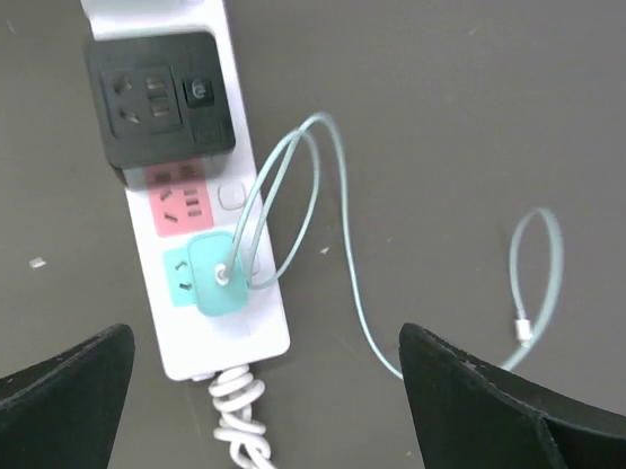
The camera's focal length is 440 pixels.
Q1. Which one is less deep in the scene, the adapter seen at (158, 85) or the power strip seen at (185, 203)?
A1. adapter

